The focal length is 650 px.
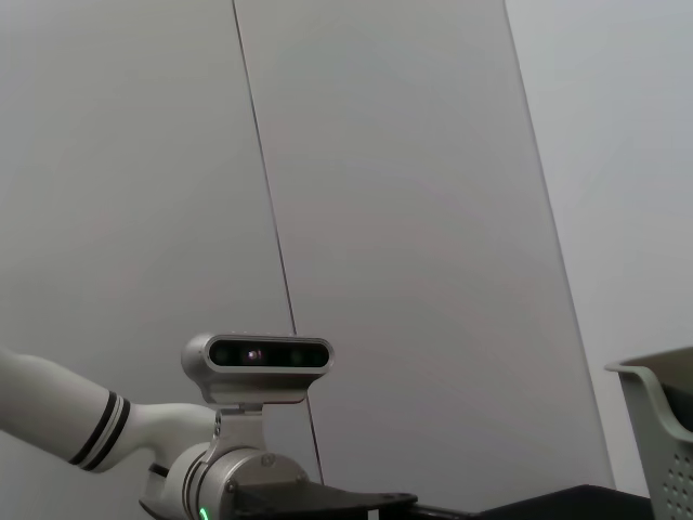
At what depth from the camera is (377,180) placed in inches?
33.74

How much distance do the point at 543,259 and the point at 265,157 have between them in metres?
0.42

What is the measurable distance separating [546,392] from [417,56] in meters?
0.49

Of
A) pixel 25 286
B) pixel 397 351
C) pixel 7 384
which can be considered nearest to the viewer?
pixel 7 384

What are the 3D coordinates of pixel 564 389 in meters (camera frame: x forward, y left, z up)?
(0.922, -0.294, -0.179)

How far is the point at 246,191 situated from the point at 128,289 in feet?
0.58

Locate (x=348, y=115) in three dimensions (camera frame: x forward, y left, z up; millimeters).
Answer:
(853, 8, 190)

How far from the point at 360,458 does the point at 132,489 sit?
0.26 metres

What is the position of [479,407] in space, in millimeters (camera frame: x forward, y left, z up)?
(869, -165, -193)

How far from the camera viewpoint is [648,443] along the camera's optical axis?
42.6 cm

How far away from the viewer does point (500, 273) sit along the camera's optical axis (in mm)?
912

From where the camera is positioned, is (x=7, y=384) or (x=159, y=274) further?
(x=159, y=274)

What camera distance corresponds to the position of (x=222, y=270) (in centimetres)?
76.8

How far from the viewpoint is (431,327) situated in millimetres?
860

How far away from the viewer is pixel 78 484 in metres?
0.68

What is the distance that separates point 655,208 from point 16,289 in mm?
718

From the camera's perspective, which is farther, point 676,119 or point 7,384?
point 676,119

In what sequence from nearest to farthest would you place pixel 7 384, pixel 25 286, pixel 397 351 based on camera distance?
pixel 7 384
pixel 25 286
pixel 397 351

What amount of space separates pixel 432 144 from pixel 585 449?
47.1 centimetres

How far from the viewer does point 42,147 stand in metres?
0.72

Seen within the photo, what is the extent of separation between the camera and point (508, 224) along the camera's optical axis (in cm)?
92.7

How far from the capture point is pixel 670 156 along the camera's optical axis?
29.42 inches

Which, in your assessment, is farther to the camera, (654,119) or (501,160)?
(501,160)
